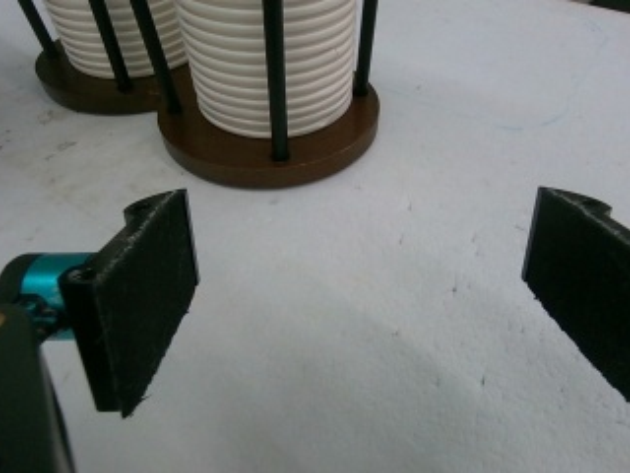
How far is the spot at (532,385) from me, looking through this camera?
12.4 centimeters
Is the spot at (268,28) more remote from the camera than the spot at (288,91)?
nope
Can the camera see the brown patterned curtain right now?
nope
